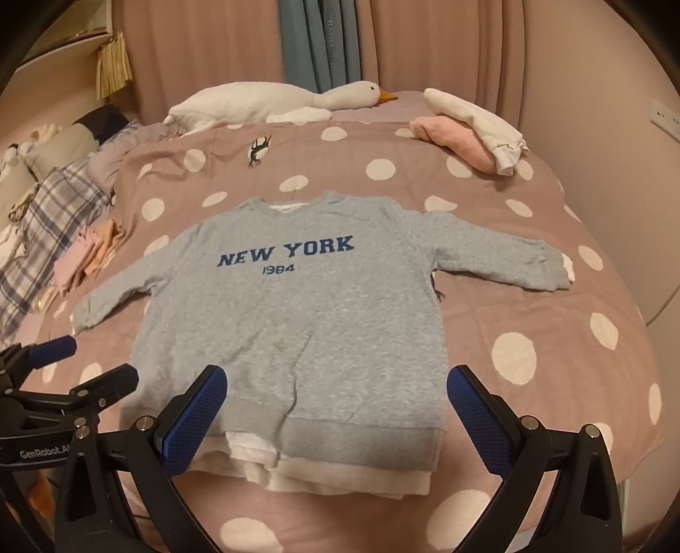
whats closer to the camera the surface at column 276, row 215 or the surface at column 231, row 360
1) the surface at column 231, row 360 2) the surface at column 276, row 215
1
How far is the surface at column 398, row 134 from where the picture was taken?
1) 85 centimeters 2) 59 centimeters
2
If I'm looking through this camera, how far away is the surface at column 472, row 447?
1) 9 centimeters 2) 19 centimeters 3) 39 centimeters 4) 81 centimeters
2
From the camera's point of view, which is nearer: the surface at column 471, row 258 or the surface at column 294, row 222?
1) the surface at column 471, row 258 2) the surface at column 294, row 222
1
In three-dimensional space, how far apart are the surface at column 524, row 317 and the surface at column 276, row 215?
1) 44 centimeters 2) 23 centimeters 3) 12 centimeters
1
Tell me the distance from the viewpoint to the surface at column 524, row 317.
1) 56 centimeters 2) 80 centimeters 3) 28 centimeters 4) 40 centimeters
3
